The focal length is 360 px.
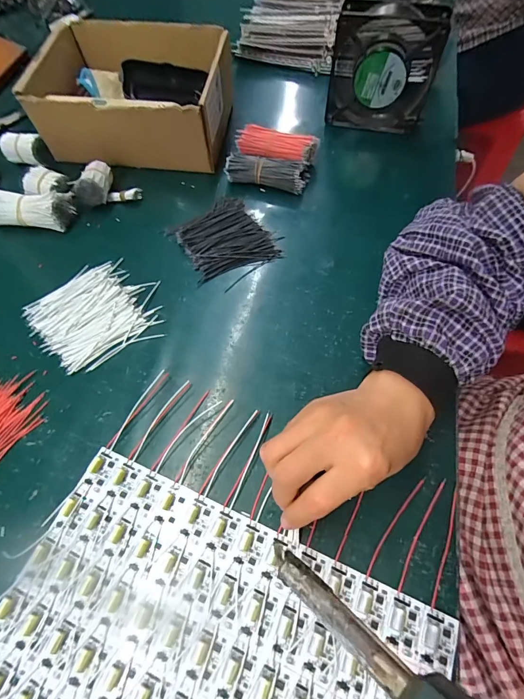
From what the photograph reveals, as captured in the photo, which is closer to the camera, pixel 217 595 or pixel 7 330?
pixel 217 595

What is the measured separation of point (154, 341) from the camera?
0.350 m

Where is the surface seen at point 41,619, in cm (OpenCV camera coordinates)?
(-15.2, 18.6, 24.2)

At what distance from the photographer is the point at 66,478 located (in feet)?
0.952

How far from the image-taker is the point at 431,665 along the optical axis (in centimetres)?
22.8

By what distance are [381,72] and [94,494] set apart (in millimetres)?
541

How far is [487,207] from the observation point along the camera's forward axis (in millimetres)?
298

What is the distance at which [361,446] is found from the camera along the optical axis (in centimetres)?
21.5

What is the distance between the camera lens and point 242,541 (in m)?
0.259

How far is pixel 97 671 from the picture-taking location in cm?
22.8

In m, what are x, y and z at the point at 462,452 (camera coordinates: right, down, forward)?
(0.184, 0.095, 0.330)

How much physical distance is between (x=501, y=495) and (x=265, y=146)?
0.452 meters

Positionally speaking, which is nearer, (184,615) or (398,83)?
(184,615)

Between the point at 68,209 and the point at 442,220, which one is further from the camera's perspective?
the point at 68,209

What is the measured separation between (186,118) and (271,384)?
1.035ft

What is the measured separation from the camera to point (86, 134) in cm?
44.1

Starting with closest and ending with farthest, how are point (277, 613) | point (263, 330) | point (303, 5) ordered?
point (277, 613) → point (263, 330) → point (303, 5)

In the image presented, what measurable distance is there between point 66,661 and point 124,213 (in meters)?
0.427

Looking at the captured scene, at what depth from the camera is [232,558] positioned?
0.848 feet

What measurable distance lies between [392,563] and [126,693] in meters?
0.194

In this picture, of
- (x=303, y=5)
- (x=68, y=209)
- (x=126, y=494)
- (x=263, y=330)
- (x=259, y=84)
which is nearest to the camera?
(x=126, y=494)

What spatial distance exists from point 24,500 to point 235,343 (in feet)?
0.712

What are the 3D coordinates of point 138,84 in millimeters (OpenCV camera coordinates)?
(-166, -355, 485)
